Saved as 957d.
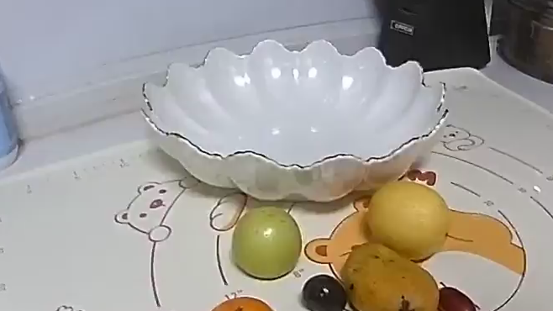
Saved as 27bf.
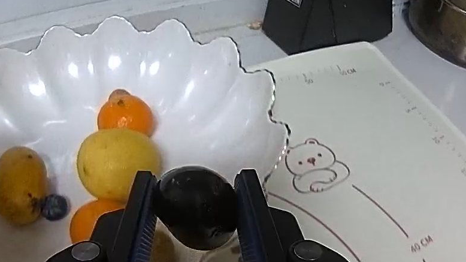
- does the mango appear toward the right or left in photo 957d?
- Right.
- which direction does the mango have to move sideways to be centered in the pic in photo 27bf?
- Right.
